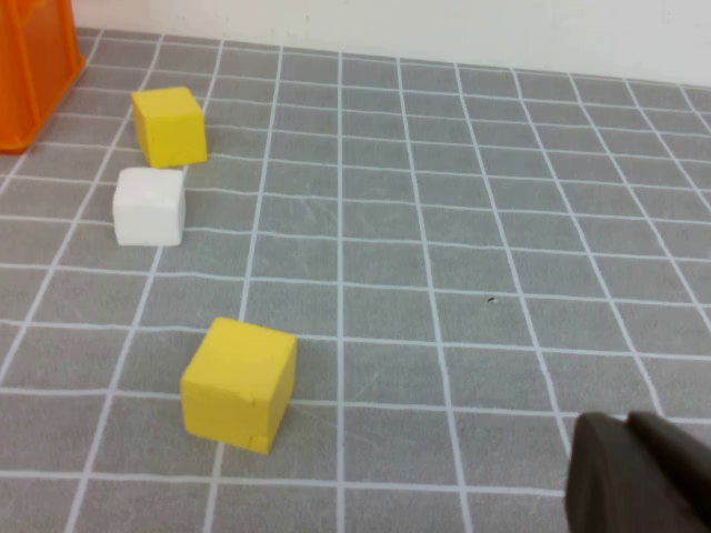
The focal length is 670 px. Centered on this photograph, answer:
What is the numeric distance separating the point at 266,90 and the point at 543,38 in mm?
246

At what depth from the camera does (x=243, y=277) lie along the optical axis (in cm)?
34.7

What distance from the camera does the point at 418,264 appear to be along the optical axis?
36.8 centimetres

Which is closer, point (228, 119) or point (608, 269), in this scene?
point (608, 269)

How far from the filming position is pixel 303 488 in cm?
25.9

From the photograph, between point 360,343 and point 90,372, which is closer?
point 90,372

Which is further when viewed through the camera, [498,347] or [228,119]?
[228,119]

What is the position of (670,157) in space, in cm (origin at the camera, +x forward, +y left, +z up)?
(49.7, -23.2, 9.2)

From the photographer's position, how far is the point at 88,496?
24.9cm

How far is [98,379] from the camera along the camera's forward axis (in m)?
0.289

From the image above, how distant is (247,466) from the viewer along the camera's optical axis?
264 millimetres

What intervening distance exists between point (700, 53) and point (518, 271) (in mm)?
355

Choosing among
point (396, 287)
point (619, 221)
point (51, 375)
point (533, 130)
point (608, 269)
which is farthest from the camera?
point (533, 130)

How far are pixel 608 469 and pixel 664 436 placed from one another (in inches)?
0.57

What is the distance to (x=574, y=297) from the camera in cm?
36.2

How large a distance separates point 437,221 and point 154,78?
0.818ft

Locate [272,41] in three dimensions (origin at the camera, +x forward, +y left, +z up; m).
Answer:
(0.565, 0.067, 0.201)

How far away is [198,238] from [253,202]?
0.046 m

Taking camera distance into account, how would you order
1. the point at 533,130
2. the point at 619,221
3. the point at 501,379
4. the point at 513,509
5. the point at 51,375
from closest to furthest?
the point at 513,509, the point at 51,375, the point at 501,379, the point at 619,221, the point at 533,130

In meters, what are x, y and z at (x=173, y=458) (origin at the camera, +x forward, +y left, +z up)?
(0.264, 0.070, -0.069)

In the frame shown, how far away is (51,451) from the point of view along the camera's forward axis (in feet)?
0.855

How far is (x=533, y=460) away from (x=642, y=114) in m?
0.373

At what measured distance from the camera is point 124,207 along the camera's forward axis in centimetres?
34.2
